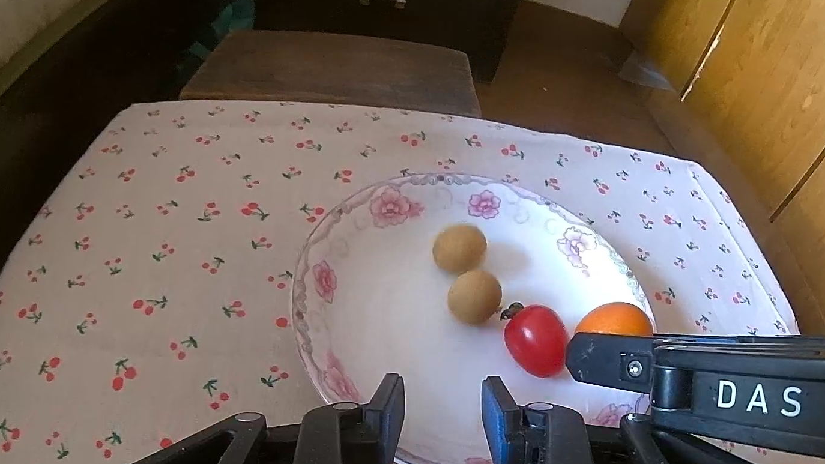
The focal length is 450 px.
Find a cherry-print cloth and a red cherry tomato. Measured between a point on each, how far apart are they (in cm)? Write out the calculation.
Cherry-print cloth: pixel (135, 320), depth ~ 19.1 cm
Red cherry tomato: pixel (536, 336), depth ~ 20.7 cm
Difference in the image plane ~ 20.2 cm
Depth difference = 20.7 - 19.1 = 1.6 cm
Total distance = sqrt(difference in the image plane**2 + depth difference**2) = sqrt(20.2**2 + 1.6**2) = 20.3 cm
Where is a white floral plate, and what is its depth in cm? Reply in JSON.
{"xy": [369, 308], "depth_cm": 22.3}
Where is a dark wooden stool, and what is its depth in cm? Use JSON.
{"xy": [253, 65], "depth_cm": 36.8}
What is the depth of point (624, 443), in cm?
8.9
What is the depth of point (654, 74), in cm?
103.2
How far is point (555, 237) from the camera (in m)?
0.269
